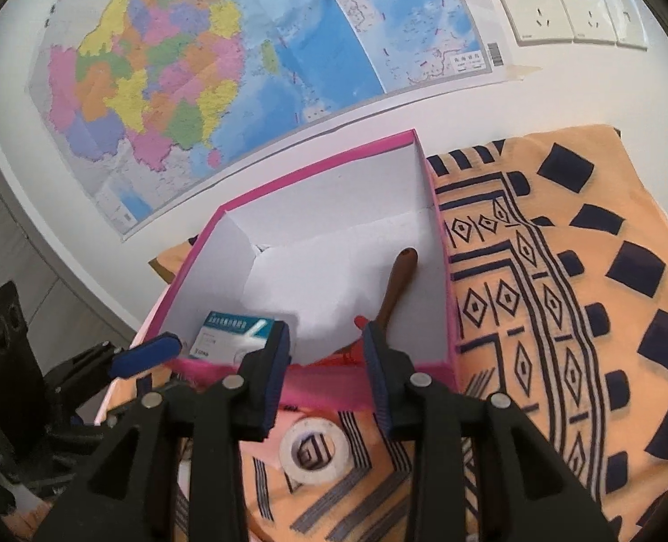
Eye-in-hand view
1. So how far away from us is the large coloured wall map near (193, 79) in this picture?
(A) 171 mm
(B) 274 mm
B
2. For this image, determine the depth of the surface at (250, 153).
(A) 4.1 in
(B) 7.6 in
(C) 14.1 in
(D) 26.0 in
C
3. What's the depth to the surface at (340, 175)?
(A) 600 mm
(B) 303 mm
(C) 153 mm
B
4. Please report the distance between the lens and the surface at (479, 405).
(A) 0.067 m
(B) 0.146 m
A
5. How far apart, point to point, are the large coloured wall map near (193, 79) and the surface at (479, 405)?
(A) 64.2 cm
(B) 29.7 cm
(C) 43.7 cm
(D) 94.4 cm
C
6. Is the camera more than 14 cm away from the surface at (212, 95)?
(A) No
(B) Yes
B
